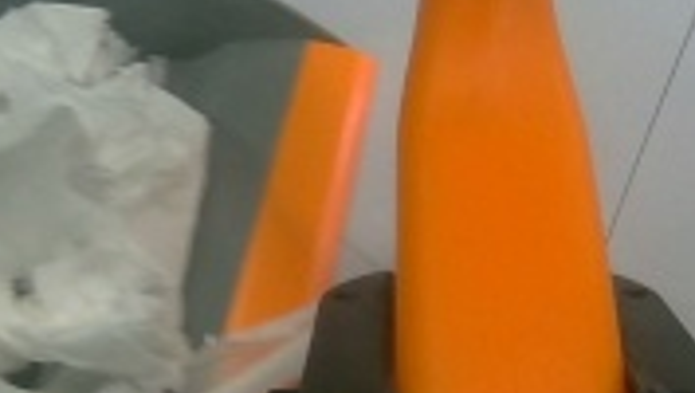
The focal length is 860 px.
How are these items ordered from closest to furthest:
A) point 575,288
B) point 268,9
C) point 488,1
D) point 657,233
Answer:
point 575,288
point 488,1
point 657,233
point 268,9

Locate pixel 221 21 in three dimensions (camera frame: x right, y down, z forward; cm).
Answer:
(-3.1, -4.4, 22.5)

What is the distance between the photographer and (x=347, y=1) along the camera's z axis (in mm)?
226

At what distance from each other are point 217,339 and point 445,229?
9.0 centimetres

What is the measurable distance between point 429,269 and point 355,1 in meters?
0.146

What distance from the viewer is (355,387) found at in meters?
0.080

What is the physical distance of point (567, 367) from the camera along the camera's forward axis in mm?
82

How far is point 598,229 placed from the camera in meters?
0.094

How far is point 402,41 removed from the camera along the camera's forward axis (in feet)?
0.703

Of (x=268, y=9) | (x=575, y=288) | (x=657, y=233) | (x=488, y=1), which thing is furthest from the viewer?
(x=268, y=9)

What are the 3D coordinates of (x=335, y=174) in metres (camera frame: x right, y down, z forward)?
(-0.002, -0.004, 0.186)

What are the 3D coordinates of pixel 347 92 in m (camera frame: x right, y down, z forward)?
(0.000, -0.023, 0.197)

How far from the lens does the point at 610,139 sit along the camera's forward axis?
7.37 inches

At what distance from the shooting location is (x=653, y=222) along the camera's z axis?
0.173 metres

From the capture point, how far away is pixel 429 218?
0.095 meters

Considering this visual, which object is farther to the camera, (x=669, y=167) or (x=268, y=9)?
(x=268, y=9)

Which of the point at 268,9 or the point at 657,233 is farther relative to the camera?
the point at 268,9

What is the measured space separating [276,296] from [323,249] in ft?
0.046

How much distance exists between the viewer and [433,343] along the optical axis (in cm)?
8.5

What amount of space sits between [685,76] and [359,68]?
0.075m

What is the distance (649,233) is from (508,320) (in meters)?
0.097

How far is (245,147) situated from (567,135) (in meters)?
0.108
